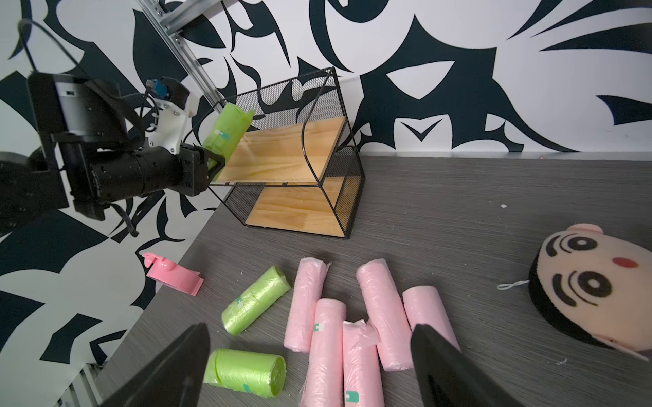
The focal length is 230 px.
Say whether the outermost green roll at (270, 286) is less than 800 mm from the pincer tips. Reply YES or NO. YES.
How far past the fingertips, in the pointing direction, is the labelled pink roll at (383, 303) in mm? Close to 177 mm.
Horizontal alignment with the labelled pink roll at (383, 303) requires moving which way, left or right? From what I can see, right.
